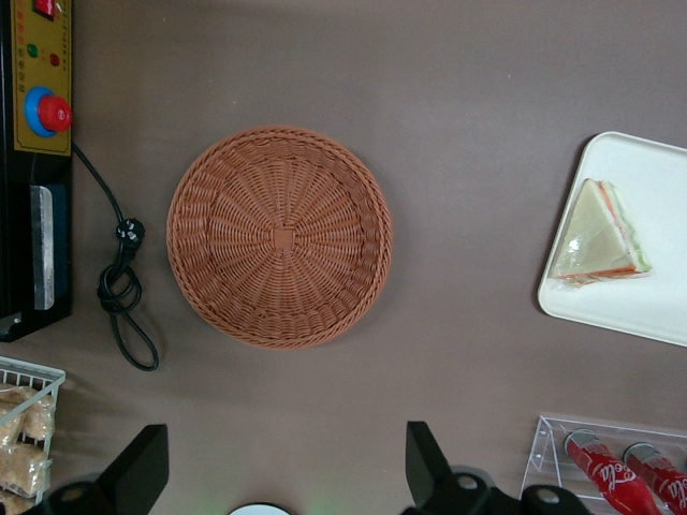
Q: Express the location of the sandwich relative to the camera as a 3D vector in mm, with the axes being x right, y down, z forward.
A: (350, -19, 573)
